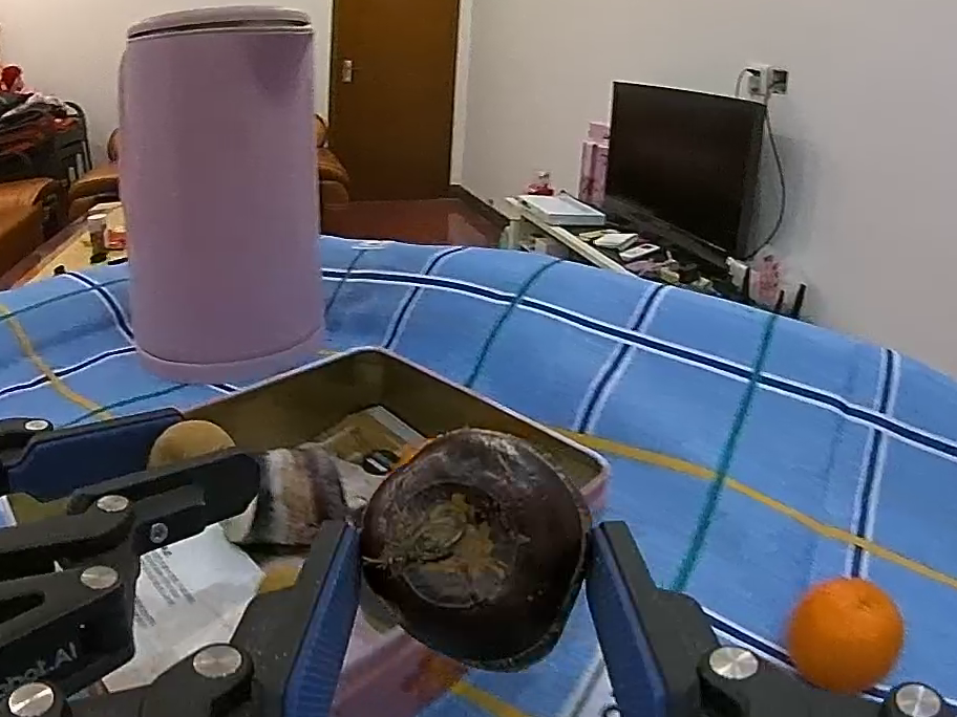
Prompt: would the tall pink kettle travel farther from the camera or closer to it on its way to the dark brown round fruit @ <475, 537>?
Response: closer

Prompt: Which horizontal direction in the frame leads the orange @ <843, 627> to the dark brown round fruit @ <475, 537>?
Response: left

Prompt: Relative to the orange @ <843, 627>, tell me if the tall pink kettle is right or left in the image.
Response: left

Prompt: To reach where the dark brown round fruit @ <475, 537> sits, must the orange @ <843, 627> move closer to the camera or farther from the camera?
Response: closer

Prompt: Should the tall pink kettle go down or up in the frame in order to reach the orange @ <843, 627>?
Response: down

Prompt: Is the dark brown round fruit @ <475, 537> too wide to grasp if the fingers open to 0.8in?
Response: yes

